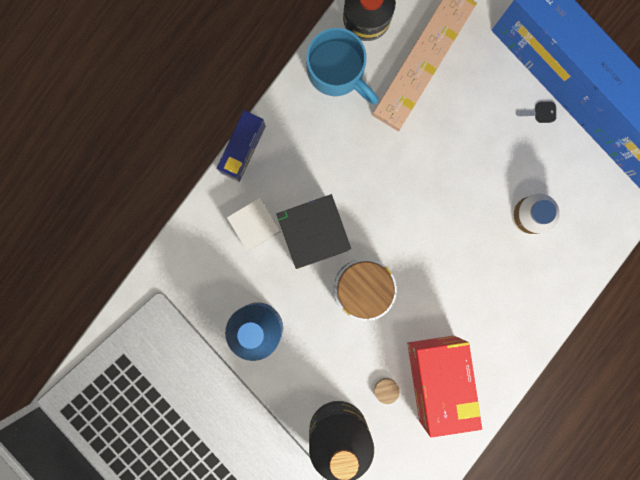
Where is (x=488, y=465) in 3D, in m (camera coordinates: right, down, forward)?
(0.318, 0.426, 2.392)

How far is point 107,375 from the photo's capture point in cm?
163.6

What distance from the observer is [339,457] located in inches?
53.09

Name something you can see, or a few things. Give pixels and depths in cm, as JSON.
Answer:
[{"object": "jar", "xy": [364, 289], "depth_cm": 154.9}, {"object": "box", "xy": [423, 62], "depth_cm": 162.6}]

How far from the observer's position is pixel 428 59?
5.336ft

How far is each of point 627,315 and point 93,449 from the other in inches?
46.07

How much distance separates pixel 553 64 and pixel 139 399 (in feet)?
2.21

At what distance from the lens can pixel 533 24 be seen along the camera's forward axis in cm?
148.5

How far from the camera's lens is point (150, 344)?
1.64 metres

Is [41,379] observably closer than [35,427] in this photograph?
No

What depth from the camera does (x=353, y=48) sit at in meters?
1.66

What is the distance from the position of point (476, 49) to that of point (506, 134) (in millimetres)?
118

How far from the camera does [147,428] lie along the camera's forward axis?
5.366 feet

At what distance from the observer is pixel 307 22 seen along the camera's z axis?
2.41 metres

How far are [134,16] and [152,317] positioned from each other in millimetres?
941

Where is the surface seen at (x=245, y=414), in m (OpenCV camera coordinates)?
(-0.096, 0.226, 1.637)

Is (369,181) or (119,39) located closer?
(369,181)

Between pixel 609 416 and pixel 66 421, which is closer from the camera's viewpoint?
pixel 66 421
